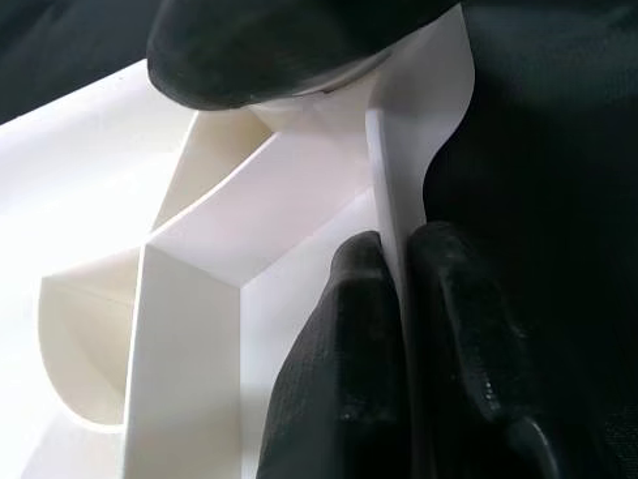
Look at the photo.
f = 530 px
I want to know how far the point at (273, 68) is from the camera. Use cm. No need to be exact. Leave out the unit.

7

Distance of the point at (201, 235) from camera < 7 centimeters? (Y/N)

N

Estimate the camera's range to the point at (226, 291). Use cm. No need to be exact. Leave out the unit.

15

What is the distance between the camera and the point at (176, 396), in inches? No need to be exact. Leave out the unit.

5

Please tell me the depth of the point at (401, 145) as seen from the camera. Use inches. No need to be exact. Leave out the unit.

4

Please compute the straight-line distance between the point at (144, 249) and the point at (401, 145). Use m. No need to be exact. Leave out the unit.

0.07

